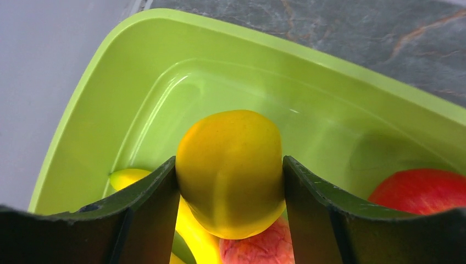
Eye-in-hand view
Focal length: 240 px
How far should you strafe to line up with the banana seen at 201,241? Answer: 2.9 cm left.
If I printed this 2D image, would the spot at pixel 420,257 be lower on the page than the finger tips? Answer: Yes.
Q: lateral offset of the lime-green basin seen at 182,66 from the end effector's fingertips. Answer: 5.5 cm left.
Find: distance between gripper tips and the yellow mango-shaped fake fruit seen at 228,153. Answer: About 3.2 cm.
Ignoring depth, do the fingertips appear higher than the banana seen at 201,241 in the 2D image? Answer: Yes.
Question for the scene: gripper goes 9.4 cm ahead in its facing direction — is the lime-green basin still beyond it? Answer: Yes.
